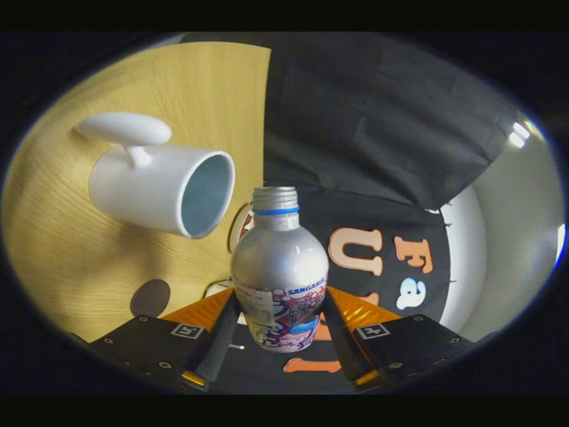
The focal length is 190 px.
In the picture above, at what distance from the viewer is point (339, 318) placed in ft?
0.31

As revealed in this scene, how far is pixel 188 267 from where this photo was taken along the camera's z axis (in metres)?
0.32

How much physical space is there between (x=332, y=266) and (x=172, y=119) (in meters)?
0.82

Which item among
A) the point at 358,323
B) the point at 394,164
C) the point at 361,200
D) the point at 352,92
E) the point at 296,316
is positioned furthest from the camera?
the point at 361,200

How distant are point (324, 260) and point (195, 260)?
12.28 inches

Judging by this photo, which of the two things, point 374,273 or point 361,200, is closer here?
point 374,273

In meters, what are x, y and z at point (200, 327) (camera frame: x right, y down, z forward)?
(-0.040, 0.062, 0.071)

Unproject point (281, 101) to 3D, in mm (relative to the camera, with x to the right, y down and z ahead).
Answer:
(-8, -496, 633)

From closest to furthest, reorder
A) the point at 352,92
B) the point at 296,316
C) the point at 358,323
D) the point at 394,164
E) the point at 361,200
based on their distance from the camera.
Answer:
1. the point at 358,323
2. the point at 296,316
3. the point at 352,92
4. the point at 394,164
5. the point at 361,200

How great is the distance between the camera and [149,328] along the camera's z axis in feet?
0.19

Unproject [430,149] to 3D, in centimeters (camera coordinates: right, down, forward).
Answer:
(67.8, -34.6, 66.0)

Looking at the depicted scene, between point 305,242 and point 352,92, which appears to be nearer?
point 305,242

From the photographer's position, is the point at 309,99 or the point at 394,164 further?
the point at 394,164

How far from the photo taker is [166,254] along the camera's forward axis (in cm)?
24.7

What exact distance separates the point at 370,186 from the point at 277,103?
0.64 m

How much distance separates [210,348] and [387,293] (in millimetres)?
924

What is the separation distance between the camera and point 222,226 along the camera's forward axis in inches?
17.42

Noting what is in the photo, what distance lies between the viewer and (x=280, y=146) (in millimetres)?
818

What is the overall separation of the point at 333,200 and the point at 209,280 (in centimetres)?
76.1

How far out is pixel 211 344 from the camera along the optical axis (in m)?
0.07

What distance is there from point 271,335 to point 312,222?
83.2 centimetres

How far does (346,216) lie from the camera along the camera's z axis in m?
0.95

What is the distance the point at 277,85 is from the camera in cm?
57.1
